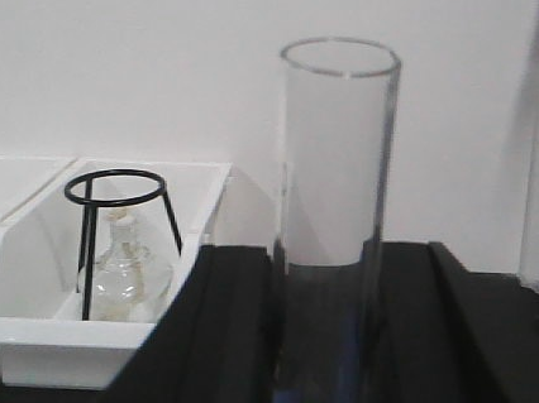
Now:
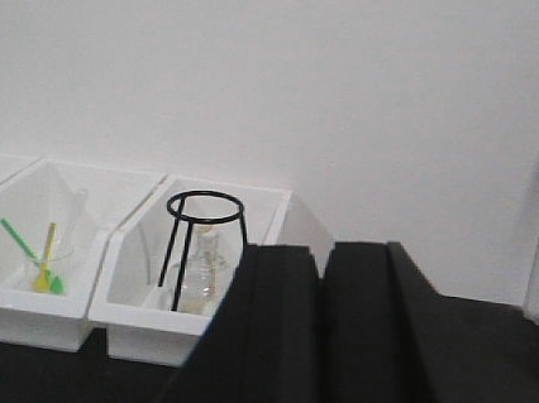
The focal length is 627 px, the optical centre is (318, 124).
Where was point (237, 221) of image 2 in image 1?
[159, 200]
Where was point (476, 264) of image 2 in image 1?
[458, 230]
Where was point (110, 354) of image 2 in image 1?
[5, 382]
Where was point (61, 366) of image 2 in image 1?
out of view
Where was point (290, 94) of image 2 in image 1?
[218, 49]
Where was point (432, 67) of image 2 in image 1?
[382, 0]
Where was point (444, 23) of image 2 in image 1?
out of view
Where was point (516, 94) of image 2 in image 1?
[484, 22]
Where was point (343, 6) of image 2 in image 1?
out of view
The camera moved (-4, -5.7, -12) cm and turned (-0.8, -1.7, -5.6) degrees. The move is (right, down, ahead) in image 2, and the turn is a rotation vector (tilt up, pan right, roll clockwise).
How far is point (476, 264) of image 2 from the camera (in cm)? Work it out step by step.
Match in image 1: (458, 230)
Lens distortion: small
With the camera's turn undone = (458, 230) rotated by (0.8, 1.7, 5.6) degrees = (467, 236)
Parallax in y = 236 - 264 = -28 px
Pixels from centre = 236 - 124 = 112 px
Depth = (focal length × move down - pixels from centre × move ahead) / parallax = (627 × (-5.7) - 112 × (-12)) / (-28) = (-3573.9 - (-1344)) / (-28) = -2229.9 / (-28) = 79.6 cm
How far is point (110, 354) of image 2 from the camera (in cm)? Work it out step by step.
Match in image 1: (5, 382)
Lens distortion: small
With the camera's turn undone = (5, 382) rotated by (0.8, 1.7, 5.6) degrees = (7, 338)
Parallax in x = 7 - 110 = -103 px
Pixels from centre = 7 - 318 = -311 px
Depth = (focal length × move right - pixels from centre × move ahead) / parallax = (627 × (-4) - (-311) × (-12)) / (-103) = (-2508 - 3732) / (-103) = -6240 / (-103) = 60.6 cm
